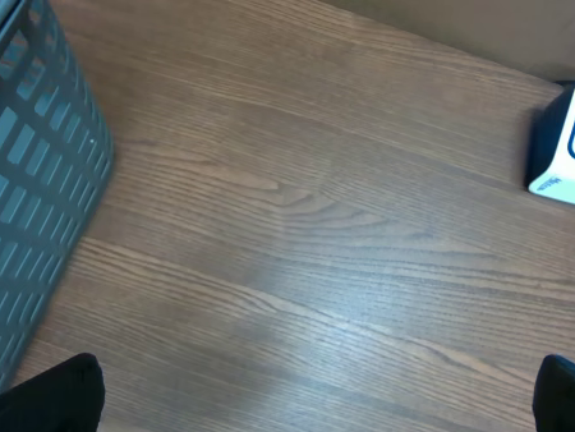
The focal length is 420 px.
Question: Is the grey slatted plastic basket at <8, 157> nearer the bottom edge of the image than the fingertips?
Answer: no

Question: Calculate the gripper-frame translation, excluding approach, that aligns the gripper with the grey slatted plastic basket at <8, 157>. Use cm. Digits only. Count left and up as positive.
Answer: (+18.9, +0.1)

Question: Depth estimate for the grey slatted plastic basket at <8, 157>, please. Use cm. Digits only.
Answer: 25.6

